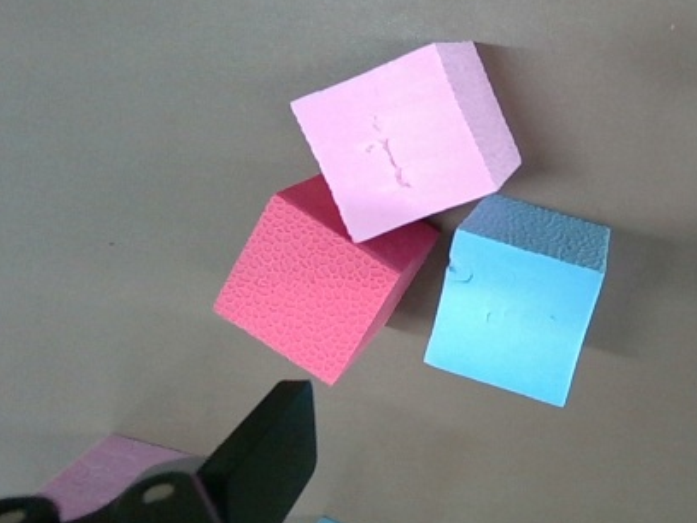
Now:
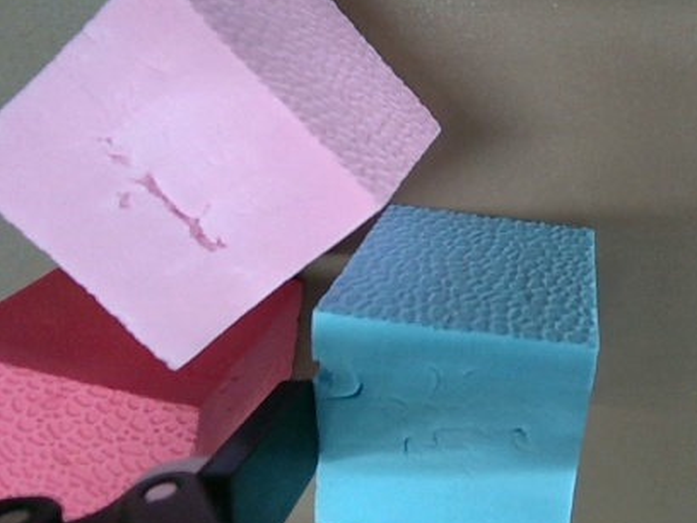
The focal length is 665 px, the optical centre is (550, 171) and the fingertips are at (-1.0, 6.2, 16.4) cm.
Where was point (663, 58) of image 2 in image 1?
[672, 133]
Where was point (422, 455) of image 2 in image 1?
[496, 324]
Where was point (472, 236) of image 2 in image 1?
[538, 216]
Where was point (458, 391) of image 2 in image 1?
[523, 288]
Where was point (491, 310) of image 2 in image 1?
[548, 248]
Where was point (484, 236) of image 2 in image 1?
[545, 217]
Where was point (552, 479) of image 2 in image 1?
[565, 351]
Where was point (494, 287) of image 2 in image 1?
[550, 240]
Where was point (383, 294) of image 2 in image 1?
[491, 230]
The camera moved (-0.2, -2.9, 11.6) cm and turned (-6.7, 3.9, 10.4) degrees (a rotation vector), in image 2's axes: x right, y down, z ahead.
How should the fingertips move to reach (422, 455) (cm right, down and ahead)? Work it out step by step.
In image 1: (496, 324)
Lens distortion: small
With the camera's turn undone = (496, 324) rotated by (6.7, -3.9, -10.4) degrees = (473, 256)
Shift in y = 256 - 455 = -199 px
Pixels from centre = 256 - 171 = 85 px
Depth = (focal length * move down - pixels from centre * move ahead) / shift = (665 * (-2.9) - 85 * 11.6) / (-199) = (-1928.5 - 986) / (-199) = -2914.5 / (-199) = 14.6 cm
Right of the camera = (x - centre x) * depth / focal length = (422 - 550) * 14.6 / 665 = -2.8 cm
Down from the camera = (y - centre y) * depth / focal length = (455 - 171) * 14.6 / 665 = 6.2 cm
Offset = (right, down, depth) - fingertips = (-2.8, 6.2, 14.6) - (-1.0, 6.2, 16.4) = (-1.8, 0.0, -1.8) cm
Between the fingers? yes
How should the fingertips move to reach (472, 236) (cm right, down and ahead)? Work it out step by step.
In image 1: (538, 216)
Lens distortion: small
With the camera's turn undone = (538, 216) rotated by (6.7, -3.9, -10.4) degrees = (494, 144)
Shift in y = 144 - 236 = -92 px
Pixels from centre = 144 - 171 = -27 px
Depth = (focal length * move down - pixels from centre * move ahead) / shift = (665 * (-2.9) - (-27) * 11.6) / (-92) = (-1928.5 - (-313.2)) / (-92) = -1615.3 / (-92) = 17.6 cm
Right of the camera = (x - centre x) * depth / focal length = (472 - 550) * 17.6 / 665 = -2.1 cm
Down from the camera = (y - centre y) * depth / focal length = (236 - 171) * 17.6 / 665 = 1.7 cm
Offset = (right, down, depth) - fingertips = (-2.1, 1.7, 17.6) - (-1.0, 6.2, 16.4) = (-1.1, -4.5, 1.2) cm
Between the fingers? no
